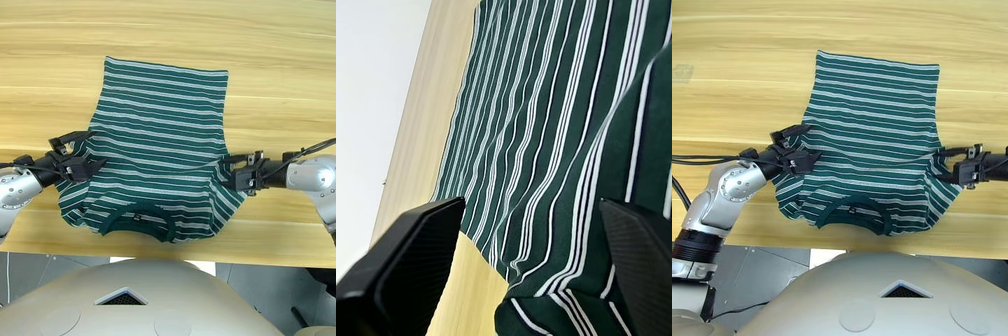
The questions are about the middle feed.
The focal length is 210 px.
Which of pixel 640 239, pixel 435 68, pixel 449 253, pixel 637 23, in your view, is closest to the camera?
pixel 640 239

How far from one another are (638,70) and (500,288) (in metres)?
0.165

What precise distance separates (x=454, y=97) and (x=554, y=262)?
32.2cm

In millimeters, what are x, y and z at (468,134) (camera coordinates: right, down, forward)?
(-44, -42, 278)

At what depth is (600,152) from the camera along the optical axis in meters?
0.102

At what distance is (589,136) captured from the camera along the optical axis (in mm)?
123

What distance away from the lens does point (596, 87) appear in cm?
13.1

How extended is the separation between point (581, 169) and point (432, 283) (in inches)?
3.32

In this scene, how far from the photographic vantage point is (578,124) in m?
0.135

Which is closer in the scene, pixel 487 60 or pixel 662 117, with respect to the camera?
pixel 662 117

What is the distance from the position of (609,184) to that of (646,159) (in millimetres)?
18

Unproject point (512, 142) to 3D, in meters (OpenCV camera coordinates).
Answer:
(0.007, -0.023, 0.191)

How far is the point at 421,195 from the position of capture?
1.206ft

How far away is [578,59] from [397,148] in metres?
0.625

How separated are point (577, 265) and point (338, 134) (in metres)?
0.820

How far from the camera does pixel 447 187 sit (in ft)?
0.948

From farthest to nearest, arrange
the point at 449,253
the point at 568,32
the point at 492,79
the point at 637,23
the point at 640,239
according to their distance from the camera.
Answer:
the point at 492,79
the point at 568,32
the point at 637,23
the point at 449,253
the point at 640,239

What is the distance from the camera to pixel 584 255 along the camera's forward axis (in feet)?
0.296

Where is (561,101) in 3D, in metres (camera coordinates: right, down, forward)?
(0.042, -0.048, 0.154)

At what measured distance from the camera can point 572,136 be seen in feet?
0.449

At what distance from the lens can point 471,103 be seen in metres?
0.296

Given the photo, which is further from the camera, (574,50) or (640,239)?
(574,50)
